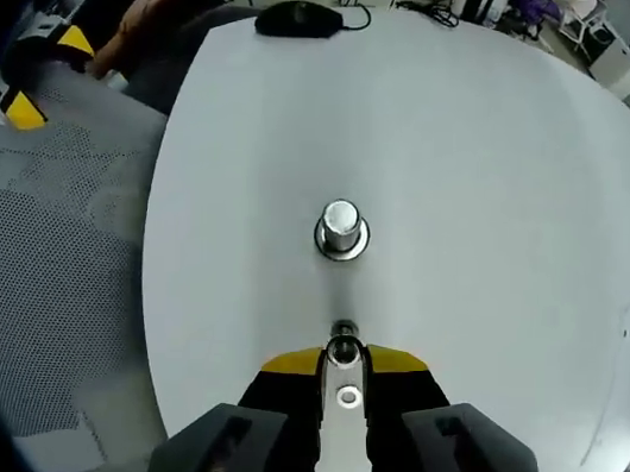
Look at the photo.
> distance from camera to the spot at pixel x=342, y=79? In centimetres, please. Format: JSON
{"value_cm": 21.1}
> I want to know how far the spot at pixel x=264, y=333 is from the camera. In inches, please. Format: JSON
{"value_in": 6.9}
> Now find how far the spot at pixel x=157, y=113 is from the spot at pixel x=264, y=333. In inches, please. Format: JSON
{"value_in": 10.5}
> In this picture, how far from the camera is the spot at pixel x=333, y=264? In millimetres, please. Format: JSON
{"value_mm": 180}
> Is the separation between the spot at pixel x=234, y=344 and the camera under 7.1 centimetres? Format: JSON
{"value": false}
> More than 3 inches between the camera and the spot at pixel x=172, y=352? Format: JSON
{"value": true}
